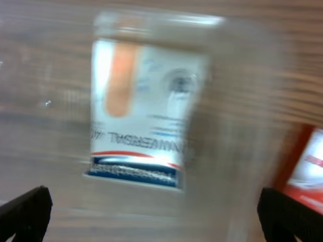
To center the bandage box at x=140, y=114 on the tool axis, the gripper moves 0.3 in to the left and 0.3 in up.
The separation between the fingertips and the red box at x=321, y=175 measures 6.5 in.
The approach-axis offset between the TCP and the bandage box at x=140, y=114 is 3.1 in.
